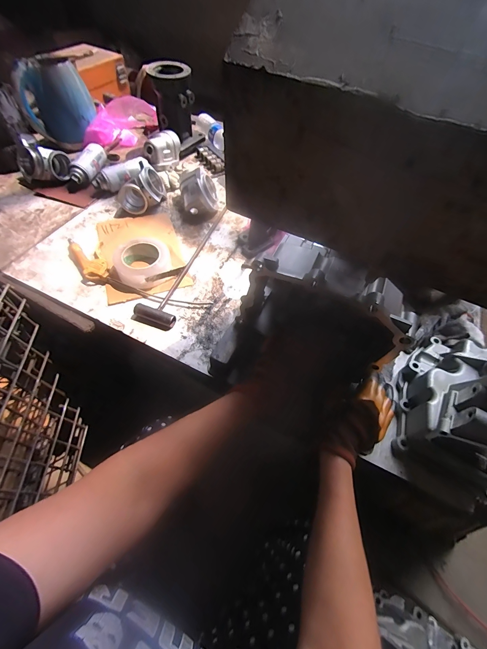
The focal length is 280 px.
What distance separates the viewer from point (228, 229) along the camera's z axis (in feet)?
2.484

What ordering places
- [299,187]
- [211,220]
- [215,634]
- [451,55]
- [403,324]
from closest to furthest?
[451,55]
[299,187]
[403,324]
[215,634]
[211,220]

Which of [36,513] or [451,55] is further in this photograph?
[36,513]

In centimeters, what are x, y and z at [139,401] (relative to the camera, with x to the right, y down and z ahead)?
(-33.8, 25.1, 91.7)

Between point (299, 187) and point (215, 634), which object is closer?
point (299, 187)

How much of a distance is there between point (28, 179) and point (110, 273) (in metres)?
0.475

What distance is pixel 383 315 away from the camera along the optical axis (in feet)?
1.156

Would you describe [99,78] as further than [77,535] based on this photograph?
Yes

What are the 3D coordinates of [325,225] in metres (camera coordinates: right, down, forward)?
(0.065, -0.079, 0.227)

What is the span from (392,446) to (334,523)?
205 millimetres

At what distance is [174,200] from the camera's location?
2.674 feet

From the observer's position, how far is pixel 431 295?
2.028 ft

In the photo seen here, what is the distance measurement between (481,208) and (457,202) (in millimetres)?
13

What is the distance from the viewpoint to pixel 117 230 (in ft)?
2.404

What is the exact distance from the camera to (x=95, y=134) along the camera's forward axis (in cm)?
91.0

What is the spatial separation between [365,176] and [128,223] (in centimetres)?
70.5

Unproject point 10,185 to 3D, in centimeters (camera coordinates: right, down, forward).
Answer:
(-67.4, -40.1, 81.9)

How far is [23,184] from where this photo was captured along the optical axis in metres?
0.829

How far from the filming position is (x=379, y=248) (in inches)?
8.74

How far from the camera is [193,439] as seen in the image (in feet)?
1.149

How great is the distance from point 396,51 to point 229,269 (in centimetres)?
53.5

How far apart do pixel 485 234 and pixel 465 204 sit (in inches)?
1.00

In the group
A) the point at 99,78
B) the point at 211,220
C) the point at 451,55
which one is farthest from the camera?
the point at 99,78
